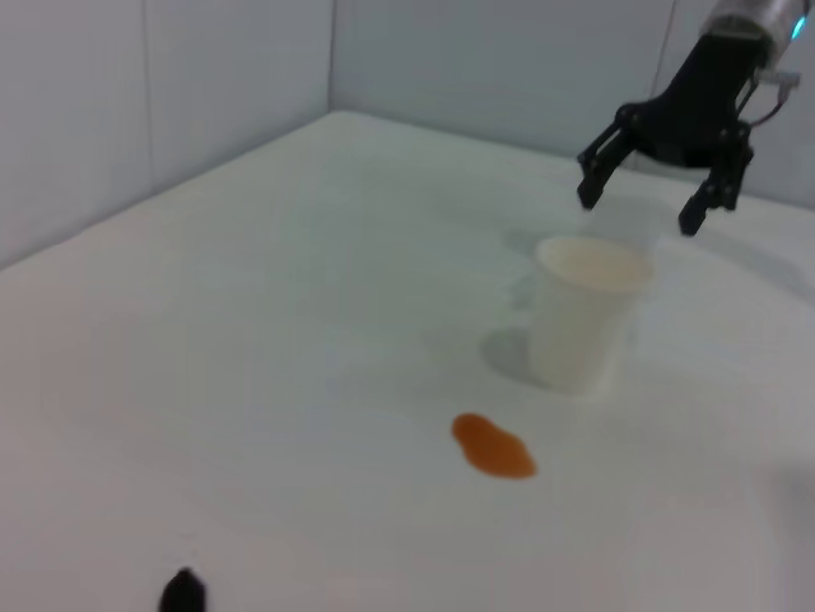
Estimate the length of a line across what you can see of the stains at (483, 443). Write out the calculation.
Physical span ≈ 5.3 cm
Edges: (452, 424), (533, 475)
Span in pixels = √((533 - 452)² + (475 - 424)²) = 96 px
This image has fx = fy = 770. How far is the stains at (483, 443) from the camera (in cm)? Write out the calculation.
Depth = focal length · physical span / span in pixels = 770 · 5.3 / 96 = 42.5 cm
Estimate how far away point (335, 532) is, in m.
0.35
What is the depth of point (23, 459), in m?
0.37
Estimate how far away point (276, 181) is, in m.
0.72
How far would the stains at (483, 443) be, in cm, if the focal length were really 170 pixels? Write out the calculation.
Depth = focal length · physical span / span in pixels = 170 · 5.3 / 96 = 9.4 cm
